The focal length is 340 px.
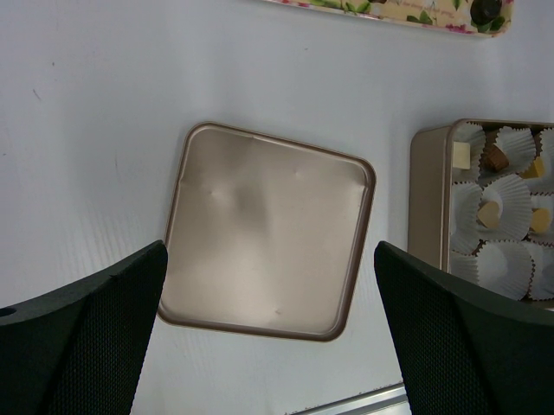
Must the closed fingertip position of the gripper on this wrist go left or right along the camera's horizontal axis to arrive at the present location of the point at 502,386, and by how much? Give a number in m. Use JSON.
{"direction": "right", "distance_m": 0.049}

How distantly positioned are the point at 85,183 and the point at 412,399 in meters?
0.287

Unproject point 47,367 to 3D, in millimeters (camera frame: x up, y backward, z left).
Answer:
(-34, -71, 49)

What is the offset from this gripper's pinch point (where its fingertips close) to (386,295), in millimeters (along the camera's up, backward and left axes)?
(-16, 15, -46)

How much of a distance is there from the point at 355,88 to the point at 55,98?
26.8cm

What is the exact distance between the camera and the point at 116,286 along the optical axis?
101mm

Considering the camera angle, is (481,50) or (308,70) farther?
(481,50)

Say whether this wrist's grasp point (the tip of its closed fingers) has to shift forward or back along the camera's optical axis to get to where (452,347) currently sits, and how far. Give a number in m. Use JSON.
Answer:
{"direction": "back", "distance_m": 0.063}

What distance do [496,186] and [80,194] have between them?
15.84 inches

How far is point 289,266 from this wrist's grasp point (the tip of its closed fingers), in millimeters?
187

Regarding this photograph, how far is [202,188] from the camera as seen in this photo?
1.015 feet

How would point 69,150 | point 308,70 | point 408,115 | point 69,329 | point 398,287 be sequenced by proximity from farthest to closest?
point 408,115 > point 308,70 > point 69,150 > point 398,287 > point 69,329

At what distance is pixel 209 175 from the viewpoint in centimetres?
31.0

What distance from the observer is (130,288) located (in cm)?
11.1

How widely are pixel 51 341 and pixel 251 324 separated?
0.270 metres

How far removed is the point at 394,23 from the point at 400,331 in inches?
12.65

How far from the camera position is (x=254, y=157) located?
0.318m

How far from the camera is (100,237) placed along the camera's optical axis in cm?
29.4

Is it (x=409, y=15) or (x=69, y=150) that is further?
(x=409, y=15)

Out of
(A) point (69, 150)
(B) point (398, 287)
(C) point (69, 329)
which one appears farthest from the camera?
(A) point (69, 150)

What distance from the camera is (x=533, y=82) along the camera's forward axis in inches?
14.84

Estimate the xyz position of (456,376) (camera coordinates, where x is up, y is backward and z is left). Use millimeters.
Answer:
(-42, -84, -45)

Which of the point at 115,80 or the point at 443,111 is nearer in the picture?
the point at 115,80

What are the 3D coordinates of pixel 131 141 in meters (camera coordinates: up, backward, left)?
(0.059, -0.294, 0.127)

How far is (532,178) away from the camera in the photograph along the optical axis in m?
0.362

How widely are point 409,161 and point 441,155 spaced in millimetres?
46

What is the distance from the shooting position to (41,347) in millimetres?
69
